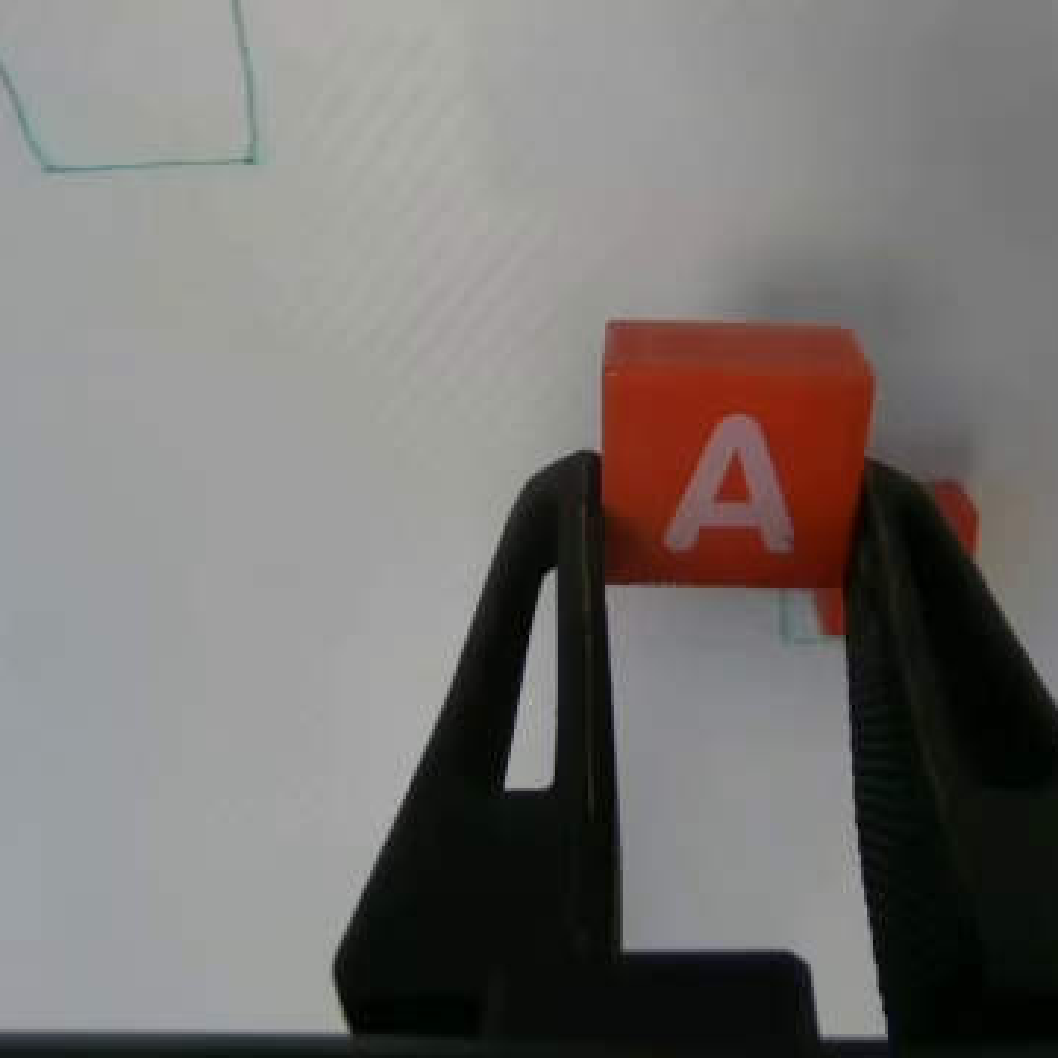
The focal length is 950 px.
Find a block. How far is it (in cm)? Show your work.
Pixel: (733, 398)
Endpoints: (605, 451), (863, 457)
Apparent span = sqrt((863 - 605)^2 + (457 - 451)^2) = 258 px
Real span: about 3.2 cm
Depth = focal length * real span / apparent span = 950 * 3.2 / 258 = 11.8 cm
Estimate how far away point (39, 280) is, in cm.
18.2
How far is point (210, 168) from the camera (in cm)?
17.2
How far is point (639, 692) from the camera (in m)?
0.226
